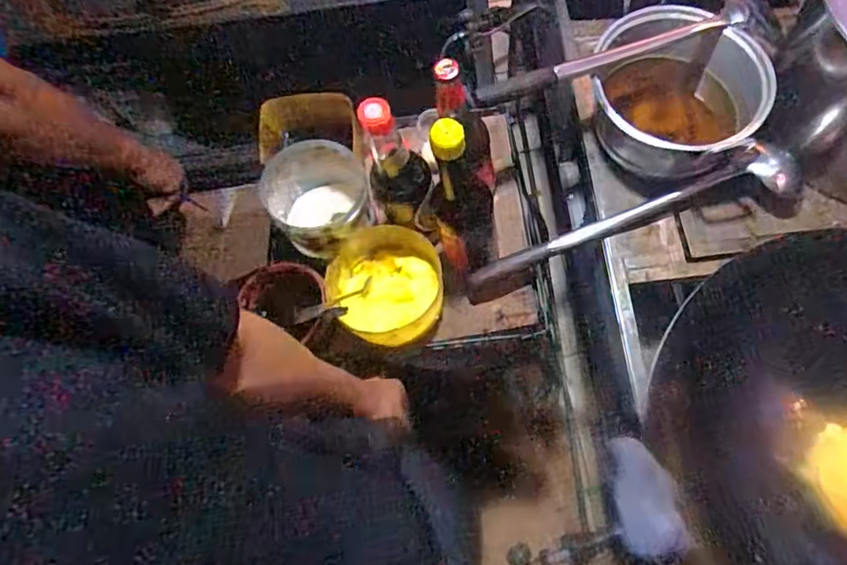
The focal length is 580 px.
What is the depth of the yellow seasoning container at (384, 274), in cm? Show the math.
Edge pixels: (385, 224), (386, 347)
True size: about 15.3 cm
Apparent size = sqrt((386 - 385)^2 + (347 - 224)^2) = 123 px
Depth = focal length * true size / apparent size = 580 * 15.3 / 123 = 72.1 cm
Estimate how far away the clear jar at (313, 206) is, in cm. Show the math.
Edge pixels: (313, 138), (313, 258)
True size: about 15.3 cm
Apparent size = 258 - 138 = 120 px
Depth = focal length * true size / apparent size = 580 * 15.3 / 120 = 74.0 cm
